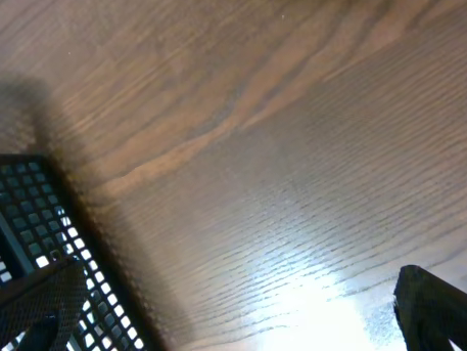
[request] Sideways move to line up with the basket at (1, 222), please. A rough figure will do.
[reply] 180mm to the left.
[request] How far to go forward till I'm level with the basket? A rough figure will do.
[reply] Approx. 136mm.
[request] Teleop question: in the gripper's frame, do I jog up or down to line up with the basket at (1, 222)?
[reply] Down.
